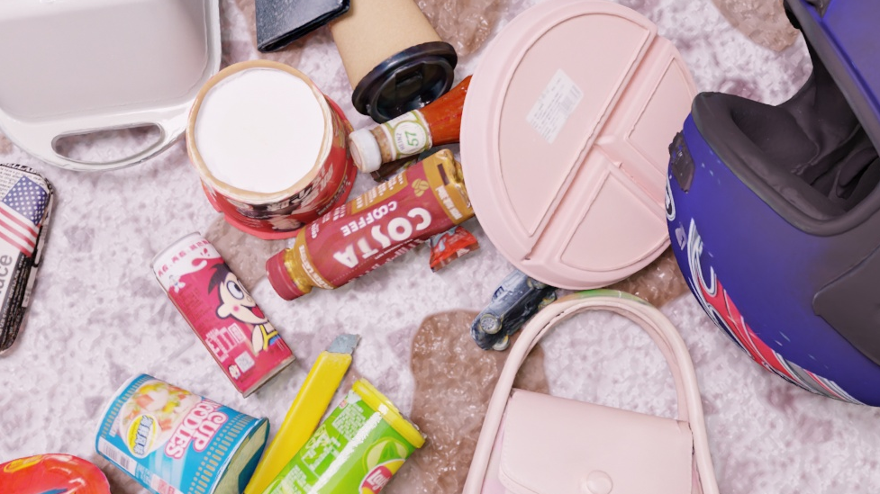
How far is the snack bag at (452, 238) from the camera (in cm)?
68.4
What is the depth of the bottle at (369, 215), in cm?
65.3
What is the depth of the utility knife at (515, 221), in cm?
69.0
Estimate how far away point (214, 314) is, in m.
0.640
